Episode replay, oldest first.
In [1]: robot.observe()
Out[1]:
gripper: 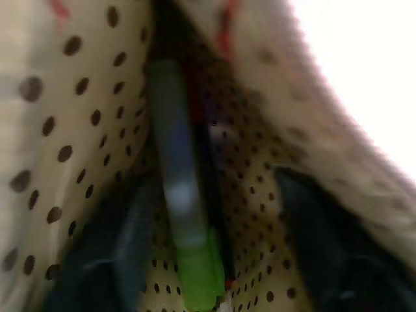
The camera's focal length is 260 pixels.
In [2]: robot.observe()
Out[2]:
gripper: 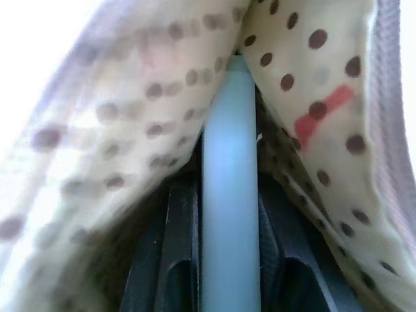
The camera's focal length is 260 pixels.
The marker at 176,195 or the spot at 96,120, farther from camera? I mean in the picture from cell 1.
Of the pair the marker at 176,195 and the spot at 96,120, the one farther out is the marker at 176,195.

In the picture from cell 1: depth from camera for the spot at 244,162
The depth of the spot at 244,162 is 5.3 inches.

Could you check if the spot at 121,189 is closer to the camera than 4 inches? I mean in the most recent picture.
Yes.

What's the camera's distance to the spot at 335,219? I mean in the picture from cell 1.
Relative to the camera, the spot at 335,219 sits at a depth of 2.6 inches.

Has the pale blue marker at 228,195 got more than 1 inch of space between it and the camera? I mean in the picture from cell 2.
Yes.

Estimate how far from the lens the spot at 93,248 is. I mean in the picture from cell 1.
From the lens, the spot at 93,248 is about 2.4 inches away.

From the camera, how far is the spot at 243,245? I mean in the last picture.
The camera is separated from the spot at 243,245 by 2.6 inches.

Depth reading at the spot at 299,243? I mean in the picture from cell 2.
The range from the camera to the spot at 299,243 is 2.3 inches.

